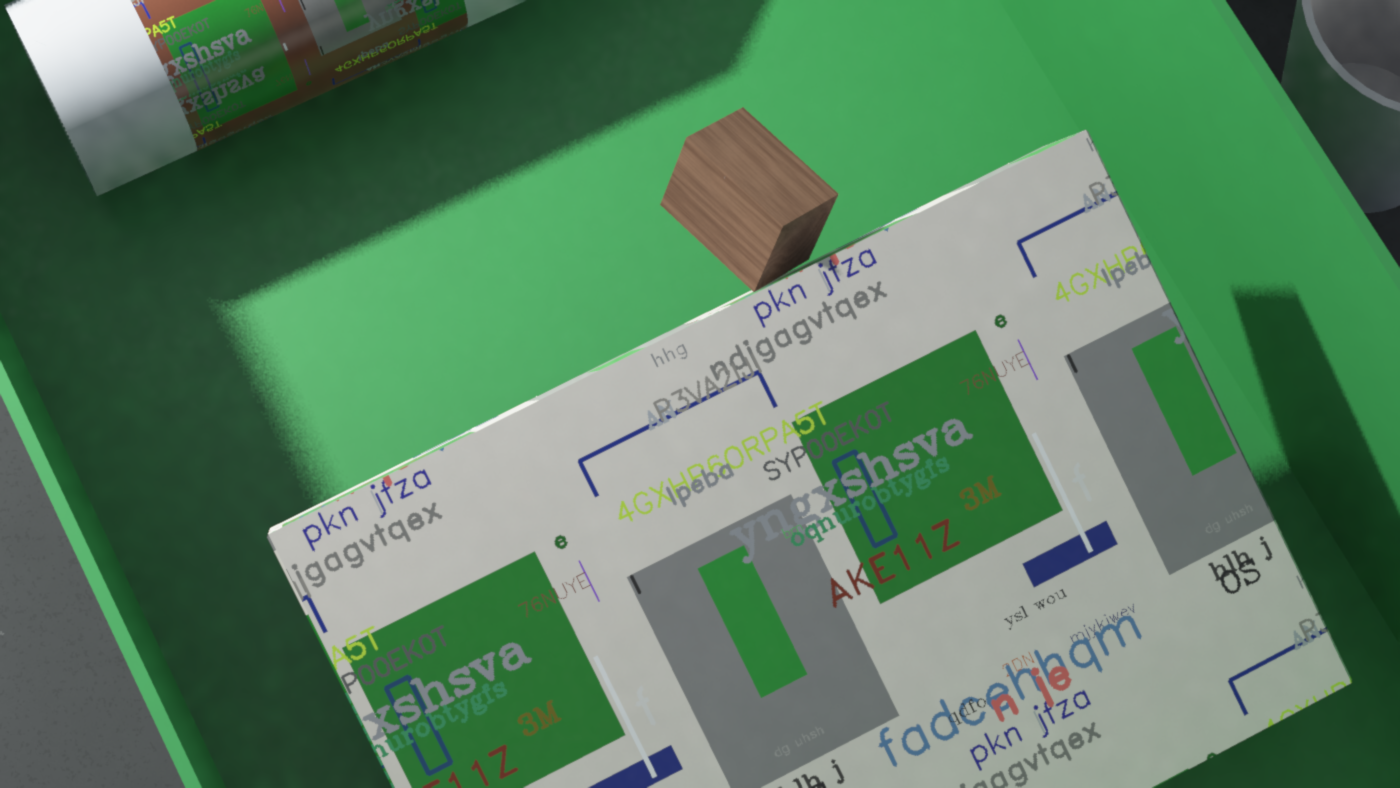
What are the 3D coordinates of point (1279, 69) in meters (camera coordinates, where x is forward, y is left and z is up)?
(1.092, -0.223, 0.125)

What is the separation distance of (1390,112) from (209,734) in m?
0.461

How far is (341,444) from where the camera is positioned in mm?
1031

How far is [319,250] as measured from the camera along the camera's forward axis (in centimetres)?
105.6

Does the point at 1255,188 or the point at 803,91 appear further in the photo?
the point at 803,91

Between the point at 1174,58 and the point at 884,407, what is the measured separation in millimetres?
164

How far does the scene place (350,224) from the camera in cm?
106.0

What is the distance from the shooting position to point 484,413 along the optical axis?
3.399ft

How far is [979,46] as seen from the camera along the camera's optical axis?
42.90 inches

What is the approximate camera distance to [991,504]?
914mm

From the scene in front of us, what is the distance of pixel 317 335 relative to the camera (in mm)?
1045

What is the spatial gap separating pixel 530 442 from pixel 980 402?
0.146 m

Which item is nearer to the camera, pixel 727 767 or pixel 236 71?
pixel 727 767

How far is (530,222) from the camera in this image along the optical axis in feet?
3.483

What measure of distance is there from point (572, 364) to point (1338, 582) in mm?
288

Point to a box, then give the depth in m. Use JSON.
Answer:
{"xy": [840, 537], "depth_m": 0.907}

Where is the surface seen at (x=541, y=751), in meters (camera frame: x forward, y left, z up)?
(0.893, 0.050, -0.112)

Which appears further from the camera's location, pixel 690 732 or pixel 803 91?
pixel 803 91
